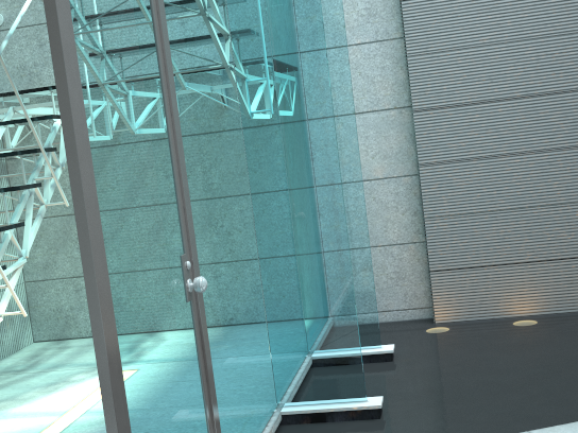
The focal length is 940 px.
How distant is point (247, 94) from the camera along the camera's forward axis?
383 cm

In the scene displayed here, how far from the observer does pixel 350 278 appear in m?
3.84

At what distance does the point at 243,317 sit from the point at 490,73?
2.52 m

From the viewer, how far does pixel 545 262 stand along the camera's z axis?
5.38m

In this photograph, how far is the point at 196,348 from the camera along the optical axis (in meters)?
2.86

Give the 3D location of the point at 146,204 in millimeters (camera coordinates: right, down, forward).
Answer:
(-387, -33, 2538)

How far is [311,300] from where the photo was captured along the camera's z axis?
3870mm

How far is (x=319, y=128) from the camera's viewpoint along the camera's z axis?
3.80 metres

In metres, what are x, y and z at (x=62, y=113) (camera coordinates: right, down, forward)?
(-0.50, -0.23, 2.07)

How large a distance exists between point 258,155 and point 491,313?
222 cm

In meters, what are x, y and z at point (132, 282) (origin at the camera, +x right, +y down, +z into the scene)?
(-0.40, 0.17, 2.36)

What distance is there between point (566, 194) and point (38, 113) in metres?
3.02

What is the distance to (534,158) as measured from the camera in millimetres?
5336

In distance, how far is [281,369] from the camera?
392cm

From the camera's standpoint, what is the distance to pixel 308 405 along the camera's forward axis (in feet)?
12.8

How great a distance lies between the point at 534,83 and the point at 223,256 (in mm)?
2699

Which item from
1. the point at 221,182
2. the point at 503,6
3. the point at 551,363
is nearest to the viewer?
the point at 221,182

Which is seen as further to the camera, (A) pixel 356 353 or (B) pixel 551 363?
(B) pixel 551 363

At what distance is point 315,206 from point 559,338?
1746mm

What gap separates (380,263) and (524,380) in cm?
170

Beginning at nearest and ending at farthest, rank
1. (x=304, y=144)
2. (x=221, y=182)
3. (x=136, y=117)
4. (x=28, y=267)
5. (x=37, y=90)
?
(x=136, y=117) < (x=221, y=182) < (x=304, y=144) < (x=37, y=90) < (x=28, y=267)

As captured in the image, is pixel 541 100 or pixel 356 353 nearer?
pixel 356 353

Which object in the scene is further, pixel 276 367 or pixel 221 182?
pixel 276 367
